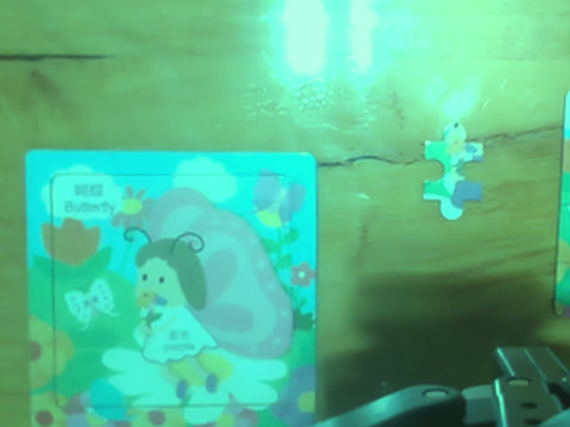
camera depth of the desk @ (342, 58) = 41.3 centimeters
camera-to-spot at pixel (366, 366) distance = 42.8 centimeters
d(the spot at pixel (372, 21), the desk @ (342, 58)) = 2.5 centimeters
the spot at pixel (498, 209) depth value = 41.3 centimeters
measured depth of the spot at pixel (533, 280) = 41.4 centimeters
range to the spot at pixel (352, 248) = 42.3 centimeters
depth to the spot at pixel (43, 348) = 44.1 centimeters
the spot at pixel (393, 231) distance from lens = 42.0 centimeters
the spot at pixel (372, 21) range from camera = 41.0 centimeters
